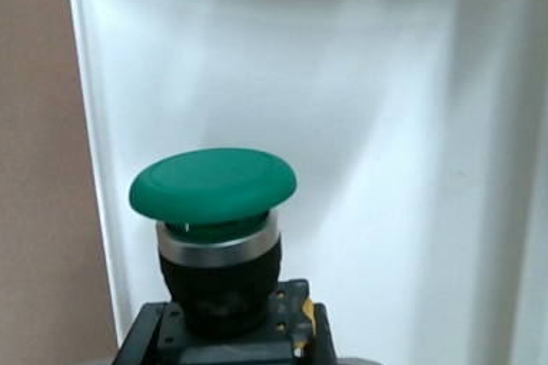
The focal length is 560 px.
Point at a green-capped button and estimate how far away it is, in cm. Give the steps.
Location: (216, 185)
Edge pixels: (129, 194), (295, 178)
Size in pixels = sqrt((295 - 129)^2 + (194 - 178)^2) = 167 px
Actual size: about 4.0 cm
Distance from the camera = focal length * actual size / size in pixels = 560 * 4.0 / 167 = 13.4 cm
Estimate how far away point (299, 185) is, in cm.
21.3
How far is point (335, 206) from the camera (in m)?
0.216
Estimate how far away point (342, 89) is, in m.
0.194
